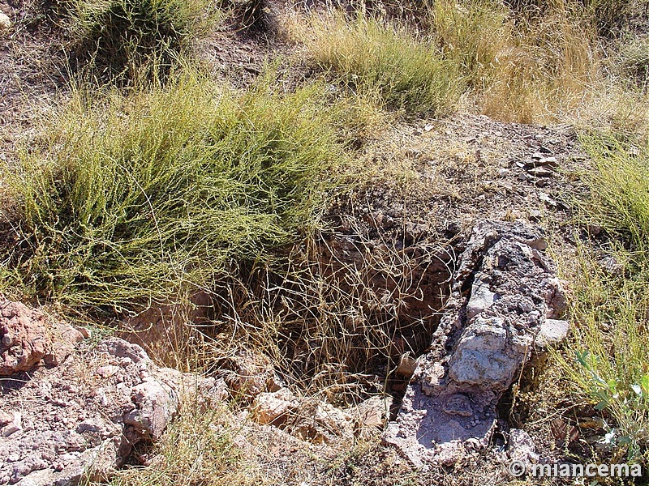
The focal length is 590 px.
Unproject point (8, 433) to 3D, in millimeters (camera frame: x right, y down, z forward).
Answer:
(-980, 592, 1814)

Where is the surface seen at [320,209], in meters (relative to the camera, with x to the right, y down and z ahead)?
(-0.02, -0.17, 2.89)

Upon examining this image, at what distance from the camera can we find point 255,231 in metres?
2.67

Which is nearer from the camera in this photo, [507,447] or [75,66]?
[507,447]

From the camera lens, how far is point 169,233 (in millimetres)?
2484

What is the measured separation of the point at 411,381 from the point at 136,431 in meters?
1.01

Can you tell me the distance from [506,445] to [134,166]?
193 cm

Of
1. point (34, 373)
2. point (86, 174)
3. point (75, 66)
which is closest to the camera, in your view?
point (34, 373)

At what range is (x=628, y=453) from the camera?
186 cm

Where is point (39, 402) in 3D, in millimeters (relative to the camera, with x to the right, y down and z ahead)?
(-942, 526, 1933)

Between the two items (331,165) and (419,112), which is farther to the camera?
(419,112)

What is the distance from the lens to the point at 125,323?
7.91 feet

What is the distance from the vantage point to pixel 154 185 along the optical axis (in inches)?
102

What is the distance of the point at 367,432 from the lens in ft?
7.51

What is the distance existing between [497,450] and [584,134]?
205 centimetres

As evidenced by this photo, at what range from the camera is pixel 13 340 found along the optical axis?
1.96 meters

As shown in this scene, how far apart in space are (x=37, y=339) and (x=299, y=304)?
1.17 m

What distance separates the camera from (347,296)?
276 centimetres

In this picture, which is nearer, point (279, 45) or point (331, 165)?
point (331, 165)

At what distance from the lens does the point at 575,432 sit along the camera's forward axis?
205 centimetres

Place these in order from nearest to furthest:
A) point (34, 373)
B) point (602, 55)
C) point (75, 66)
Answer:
point (34, 373)
point (75, 66)
point (602, 55)

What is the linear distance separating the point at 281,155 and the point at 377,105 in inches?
35.7

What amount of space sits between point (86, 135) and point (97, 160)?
0.82ft
